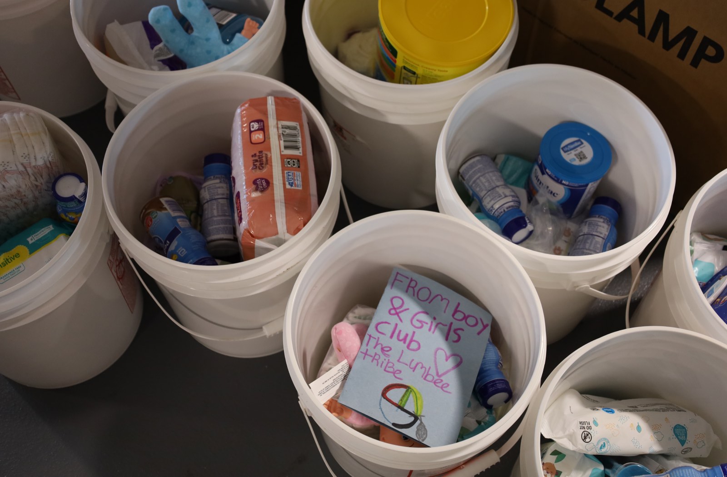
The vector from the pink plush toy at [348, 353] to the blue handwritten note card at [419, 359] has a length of 8.5 centimetres.
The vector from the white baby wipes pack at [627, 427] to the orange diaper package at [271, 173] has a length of 52.3 centimetres.
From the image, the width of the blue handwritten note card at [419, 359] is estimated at 14.0 centimetres.
